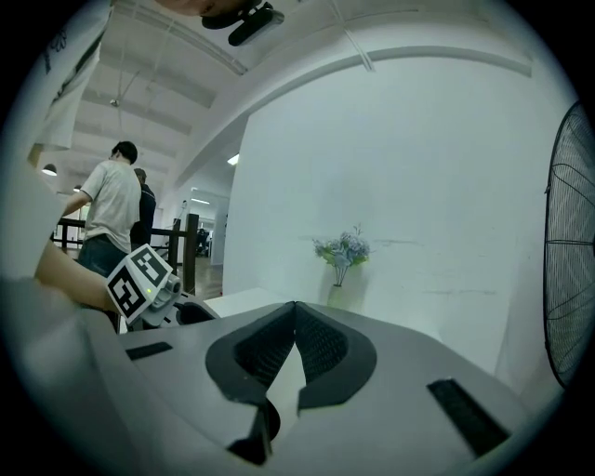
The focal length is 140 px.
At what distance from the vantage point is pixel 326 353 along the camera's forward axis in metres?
0.068

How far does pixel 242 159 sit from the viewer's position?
987 millimetres

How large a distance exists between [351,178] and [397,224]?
0.799 ft

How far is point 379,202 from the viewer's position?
0.450m

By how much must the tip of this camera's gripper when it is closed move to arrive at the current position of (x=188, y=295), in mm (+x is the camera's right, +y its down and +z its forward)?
(-189, 58, 97)

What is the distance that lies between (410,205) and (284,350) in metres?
0.528

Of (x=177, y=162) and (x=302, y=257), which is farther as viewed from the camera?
(x=177, y=162)

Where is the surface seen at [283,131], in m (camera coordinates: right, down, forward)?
(-0.086, -0.644, 0.766)

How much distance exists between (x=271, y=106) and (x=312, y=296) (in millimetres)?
1351

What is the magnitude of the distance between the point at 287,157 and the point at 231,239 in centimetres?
64.2

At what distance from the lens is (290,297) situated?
61.4 centimetres

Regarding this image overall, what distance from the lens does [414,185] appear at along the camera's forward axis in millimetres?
386

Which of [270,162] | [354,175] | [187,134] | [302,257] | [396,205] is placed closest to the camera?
[396,205]

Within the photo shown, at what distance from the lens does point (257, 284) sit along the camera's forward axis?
0.736m

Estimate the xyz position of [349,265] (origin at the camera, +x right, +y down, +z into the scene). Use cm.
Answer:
(13.7, 8.3, 35.0)

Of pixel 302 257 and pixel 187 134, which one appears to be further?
pixel 187 134

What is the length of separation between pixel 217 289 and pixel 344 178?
114.46 inches

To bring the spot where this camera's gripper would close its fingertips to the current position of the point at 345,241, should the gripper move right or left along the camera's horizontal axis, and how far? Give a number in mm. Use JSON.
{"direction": "right", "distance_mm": 140}

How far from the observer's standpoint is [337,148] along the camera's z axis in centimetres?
55.9

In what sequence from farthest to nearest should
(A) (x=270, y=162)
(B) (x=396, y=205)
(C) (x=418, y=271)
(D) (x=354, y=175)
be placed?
(A) (x=270, y=162)
(D) (x=354, y=175)
(B) (x=396, y=205)
(C) (x=418, y=271)

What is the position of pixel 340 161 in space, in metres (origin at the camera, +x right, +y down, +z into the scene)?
(0.187, -0.310, 0.545)

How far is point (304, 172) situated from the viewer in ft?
2.105

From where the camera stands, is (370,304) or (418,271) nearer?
(418,271)

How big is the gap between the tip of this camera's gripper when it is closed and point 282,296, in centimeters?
58.9

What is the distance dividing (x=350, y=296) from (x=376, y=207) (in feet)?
1.089

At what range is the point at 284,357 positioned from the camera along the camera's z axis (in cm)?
8.7

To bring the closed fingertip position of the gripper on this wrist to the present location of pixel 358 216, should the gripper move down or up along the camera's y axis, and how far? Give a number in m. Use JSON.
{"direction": "up", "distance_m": 0.118}
